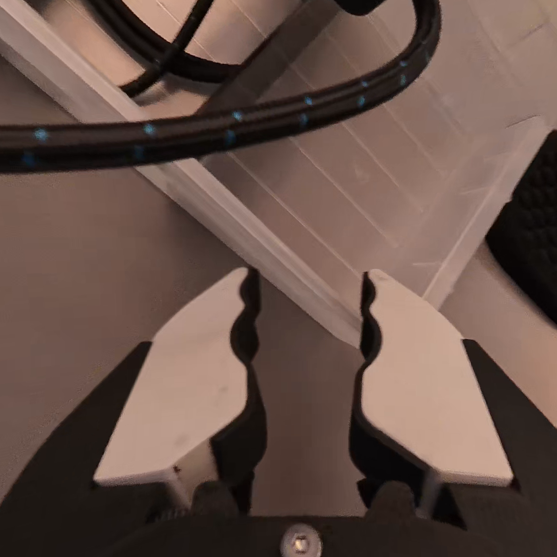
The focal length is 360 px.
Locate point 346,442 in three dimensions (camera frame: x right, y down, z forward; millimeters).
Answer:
(47, 109, 227)

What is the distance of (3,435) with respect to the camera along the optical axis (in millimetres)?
173

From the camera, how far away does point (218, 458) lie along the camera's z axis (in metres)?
0.068

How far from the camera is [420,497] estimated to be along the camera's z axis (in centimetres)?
6.0

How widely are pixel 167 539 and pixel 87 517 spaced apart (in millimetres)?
17

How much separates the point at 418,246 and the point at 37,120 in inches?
8.61

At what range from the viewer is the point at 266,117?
73 millimetres

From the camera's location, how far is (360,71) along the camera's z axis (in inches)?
9.44

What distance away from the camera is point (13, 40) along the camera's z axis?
0.456 feet

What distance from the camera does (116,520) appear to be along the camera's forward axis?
57 mm

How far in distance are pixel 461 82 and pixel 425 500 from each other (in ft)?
0.896

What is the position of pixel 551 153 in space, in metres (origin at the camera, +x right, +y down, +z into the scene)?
(0.220, -0.099, 0.270)

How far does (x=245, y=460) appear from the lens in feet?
0.239

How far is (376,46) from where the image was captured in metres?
0.243

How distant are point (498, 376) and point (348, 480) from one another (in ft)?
0.619

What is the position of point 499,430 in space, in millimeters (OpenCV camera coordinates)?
(44, 30, 64)
